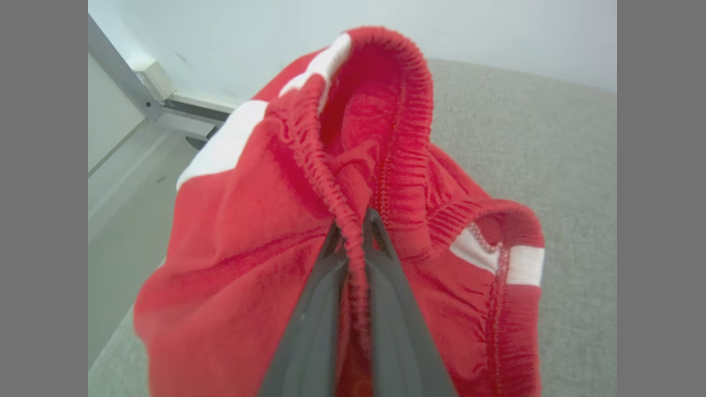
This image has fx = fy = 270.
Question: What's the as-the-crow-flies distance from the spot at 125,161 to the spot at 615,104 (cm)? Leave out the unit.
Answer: 93.0

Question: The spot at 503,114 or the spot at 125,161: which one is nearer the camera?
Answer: spot at 503,114

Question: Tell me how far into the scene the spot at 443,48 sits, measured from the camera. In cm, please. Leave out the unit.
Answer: 37.0

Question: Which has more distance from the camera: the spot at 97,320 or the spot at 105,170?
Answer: spot at 105,170

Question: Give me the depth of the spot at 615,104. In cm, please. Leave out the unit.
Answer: 23.3

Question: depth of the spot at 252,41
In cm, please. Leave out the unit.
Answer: 47.9

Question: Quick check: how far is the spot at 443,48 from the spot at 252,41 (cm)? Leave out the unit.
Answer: 32.9

